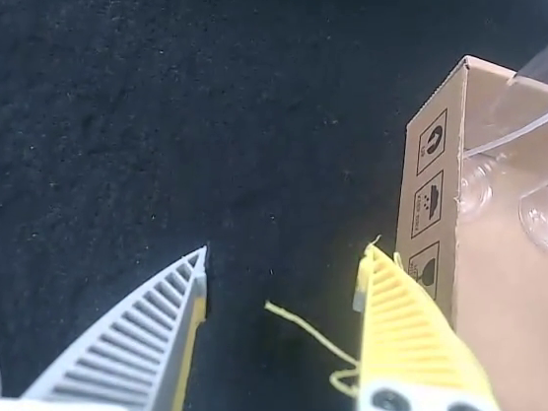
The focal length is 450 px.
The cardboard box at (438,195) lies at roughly 18 centimetres from the camera.
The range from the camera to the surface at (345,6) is 27 centimetres.
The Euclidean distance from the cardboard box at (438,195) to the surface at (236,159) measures 9 centimetres.
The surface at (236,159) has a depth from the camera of 21 centimetres.
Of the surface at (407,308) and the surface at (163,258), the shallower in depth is the surface at (407,308).
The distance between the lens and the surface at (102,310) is 17 centimetres.
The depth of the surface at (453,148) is 18 centimetres.
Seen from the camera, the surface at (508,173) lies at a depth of 23 centimetres.
